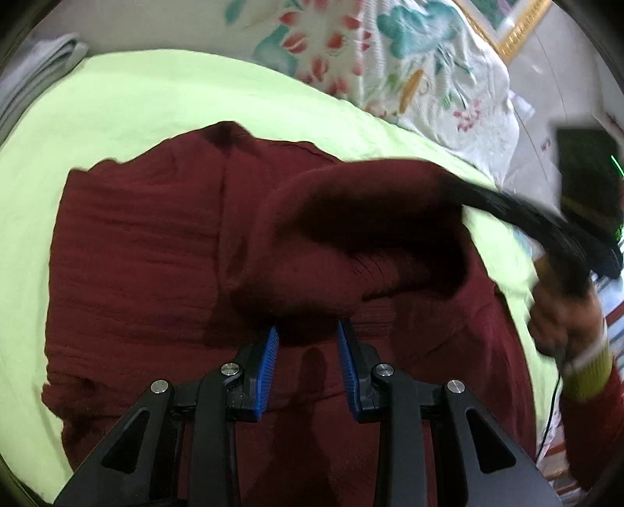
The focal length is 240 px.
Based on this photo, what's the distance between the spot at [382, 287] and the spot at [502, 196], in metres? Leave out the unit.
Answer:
0.106
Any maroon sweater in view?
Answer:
Yes.
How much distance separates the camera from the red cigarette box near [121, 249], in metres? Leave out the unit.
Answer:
Not in view.
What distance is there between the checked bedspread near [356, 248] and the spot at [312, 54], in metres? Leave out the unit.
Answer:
Not in view.
